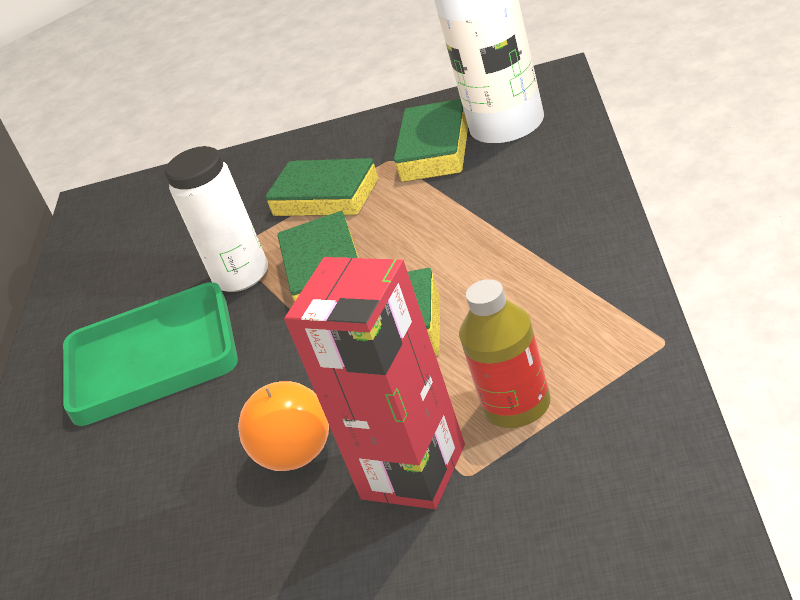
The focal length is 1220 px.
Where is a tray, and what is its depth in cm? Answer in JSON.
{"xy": [147, 354], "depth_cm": 124.4}
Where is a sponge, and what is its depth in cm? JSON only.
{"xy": [322, 187], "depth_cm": 135.4}
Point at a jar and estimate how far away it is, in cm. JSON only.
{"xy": [216, 218], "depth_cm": 123.0}
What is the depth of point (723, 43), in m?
2.622
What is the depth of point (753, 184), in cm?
221.4
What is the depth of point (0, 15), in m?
3.699
